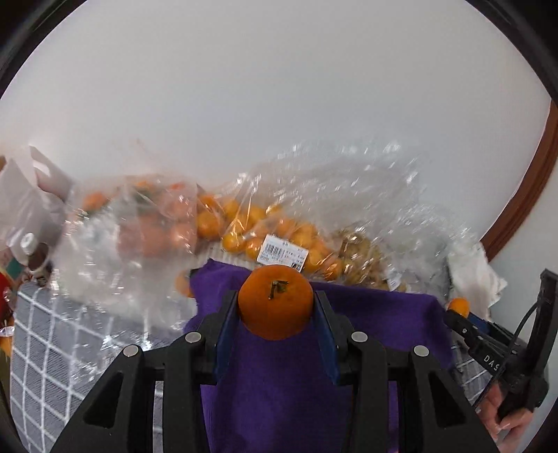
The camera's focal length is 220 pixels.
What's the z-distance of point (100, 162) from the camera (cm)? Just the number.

25.7

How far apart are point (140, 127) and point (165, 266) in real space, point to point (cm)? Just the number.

21.0

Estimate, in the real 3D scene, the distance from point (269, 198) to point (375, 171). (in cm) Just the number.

16.4

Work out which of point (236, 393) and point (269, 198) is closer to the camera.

point (236, 393)

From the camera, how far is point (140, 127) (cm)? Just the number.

23.1

